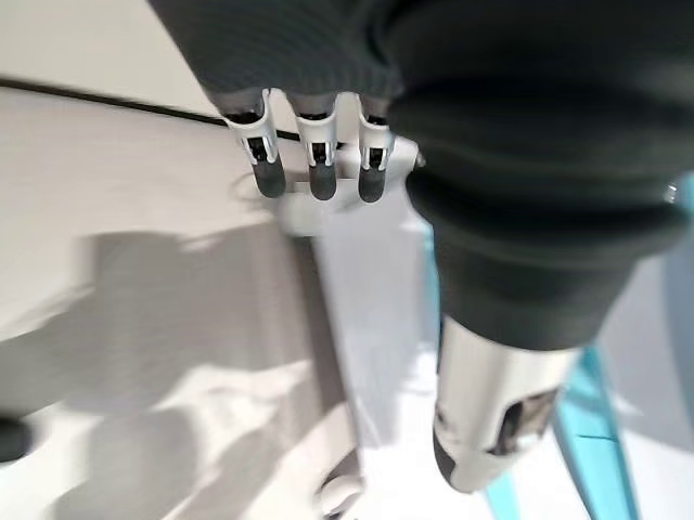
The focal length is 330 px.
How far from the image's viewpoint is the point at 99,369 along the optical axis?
51.6 cm

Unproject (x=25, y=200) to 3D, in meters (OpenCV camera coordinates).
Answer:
(-0.471, -0.126, 0.499)

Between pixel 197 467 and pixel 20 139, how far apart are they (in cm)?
58.8

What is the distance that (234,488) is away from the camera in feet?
1.977

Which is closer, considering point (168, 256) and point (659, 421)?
point (659, 421)

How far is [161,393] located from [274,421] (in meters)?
0.222

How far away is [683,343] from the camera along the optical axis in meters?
0.267

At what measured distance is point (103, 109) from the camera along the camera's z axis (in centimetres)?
59.0

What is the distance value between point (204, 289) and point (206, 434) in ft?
0.858

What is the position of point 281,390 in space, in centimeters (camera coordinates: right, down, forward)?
(-12.7, 21.8, 69.3)

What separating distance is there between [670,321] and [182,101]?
78.3 centimetres

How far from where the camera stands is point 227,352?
2.099 ft

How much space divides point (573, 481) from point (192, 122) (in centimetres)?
82.6

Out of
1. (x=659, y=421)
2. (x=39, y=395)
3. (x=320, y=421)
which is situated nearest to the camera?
(x=659, y=421)

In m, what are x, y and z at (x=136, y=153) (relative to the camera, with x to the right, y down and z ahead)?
(-0.374, -0.241, 0.610)

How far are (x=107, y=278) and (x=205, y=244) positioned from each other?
6.75 inches

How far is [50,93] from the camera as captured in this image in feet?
1.783

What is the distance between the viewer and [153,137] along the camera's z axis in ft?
2.079

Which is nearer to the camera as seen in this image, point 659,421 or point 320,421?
point 659,421

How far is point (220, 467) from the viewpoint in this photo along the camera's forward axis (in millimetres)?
595

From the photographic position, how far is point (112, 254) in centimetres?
55.7

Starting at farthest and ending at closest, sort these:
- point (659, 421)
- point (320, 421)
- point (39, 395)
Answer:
point (320, 421) > point (39, 395) > point (659, 421)

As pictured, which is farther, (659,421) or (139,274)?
(139,274)
